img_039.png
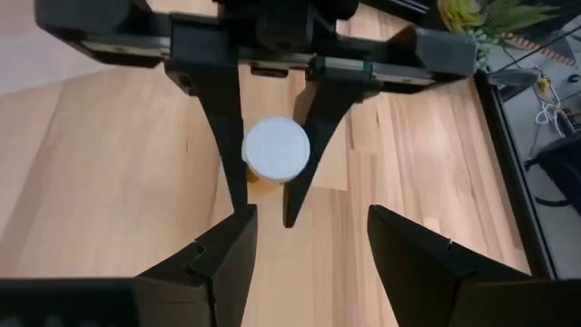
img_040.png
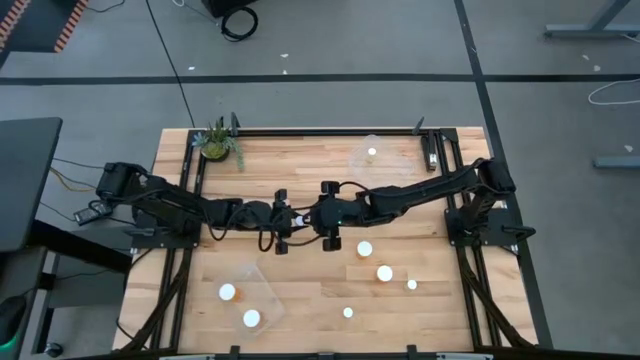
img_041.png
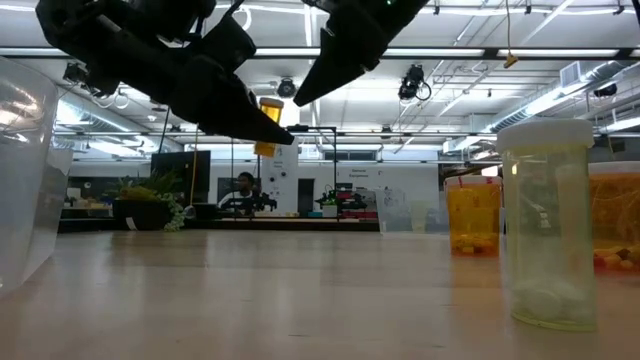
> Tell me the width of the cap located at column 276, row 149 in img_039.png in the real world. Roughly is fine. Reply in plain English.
For the cap located at column 276, row 149 in img_039.png, the width is 27 millimeters.
